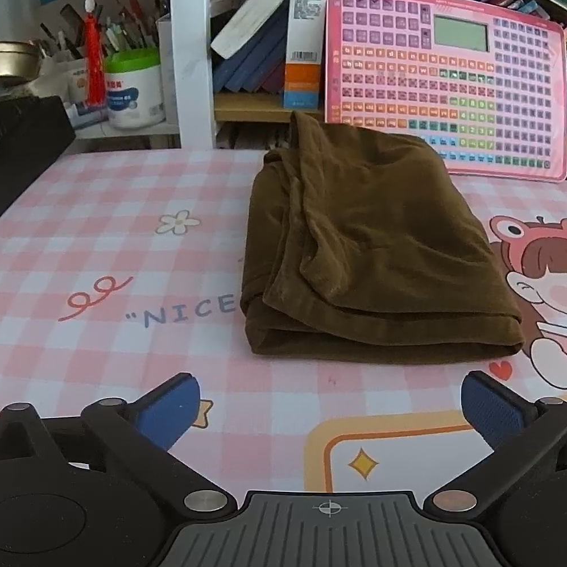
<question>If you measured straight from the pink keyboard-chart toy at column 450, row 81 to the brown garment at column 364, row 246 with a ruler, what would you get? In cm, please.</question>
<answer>approx. 27.5 cm</answer>
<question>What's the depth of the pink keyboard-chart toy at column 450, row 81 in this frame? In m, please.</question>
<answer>approx. 0.429 m</answer>
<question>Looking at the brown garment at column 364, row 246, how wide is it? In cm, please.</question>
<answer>approx. 15.7 cm</answer>
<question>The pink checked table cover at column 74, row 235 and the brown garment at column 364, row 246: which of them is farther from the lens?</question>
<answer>the pink checked table cover</answer>
